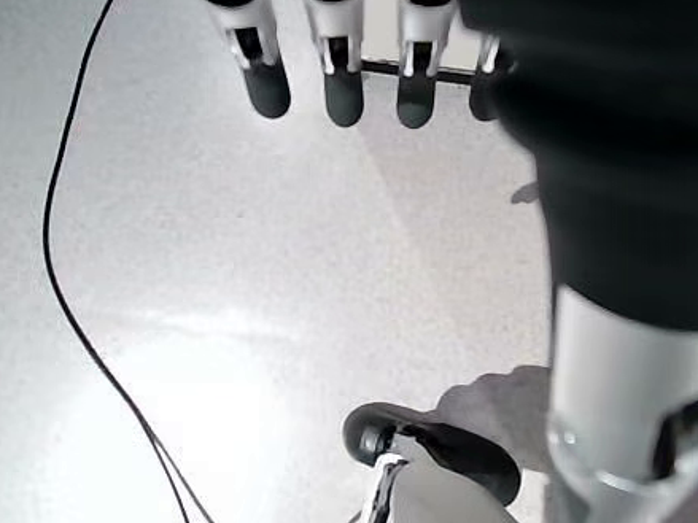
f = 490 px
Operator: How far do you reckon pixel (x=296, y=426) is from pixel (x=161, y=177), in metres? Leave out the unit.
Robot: 0.354
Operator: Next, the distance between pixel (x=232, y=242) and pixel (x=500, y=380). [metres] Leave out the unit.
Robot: 0.356
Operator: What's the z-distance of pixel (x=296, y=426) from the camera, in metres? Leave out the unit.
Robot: 0.529
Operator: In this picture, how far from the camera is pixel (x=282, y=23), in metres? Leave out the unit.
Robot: 0.696
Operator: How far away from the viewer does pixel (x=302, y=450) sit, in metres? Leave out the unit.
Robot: 0.521
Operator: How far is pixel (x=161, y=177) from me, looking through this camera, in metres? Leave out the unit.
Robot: 0.636
